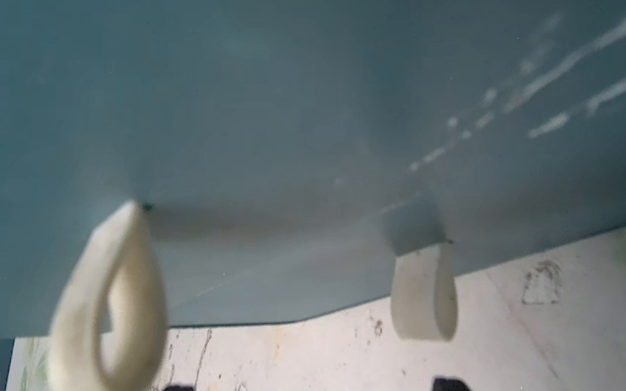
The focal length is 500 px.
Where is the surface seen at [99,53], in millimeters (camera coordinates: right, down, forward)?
(-18, -11, 40)

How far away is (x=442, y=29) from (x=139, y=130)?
3.2cm

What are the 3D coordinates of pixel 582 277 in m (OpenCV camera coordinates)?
(0.068, 0.018, 0.133)

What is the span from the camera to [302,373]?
8.16 inches

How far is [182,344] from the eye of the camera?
280 mm

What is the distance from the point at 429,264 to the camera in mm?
116

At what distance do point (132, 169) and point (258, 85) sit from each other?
2.2 cm

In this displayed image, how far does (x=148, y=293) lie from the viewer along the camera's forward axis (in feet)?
0.21

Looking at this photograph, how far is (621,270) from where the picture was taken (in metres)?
0.13

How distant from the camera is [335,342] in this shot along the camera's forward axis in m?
0.20

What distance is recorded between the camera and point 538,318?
0.14 m

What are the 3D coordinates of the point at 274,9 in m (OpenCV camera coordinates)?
(-0.003, -0.014, 0.039)

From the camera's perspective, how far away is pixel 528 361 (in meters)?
0.14

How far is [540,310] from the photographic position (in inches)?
5.50
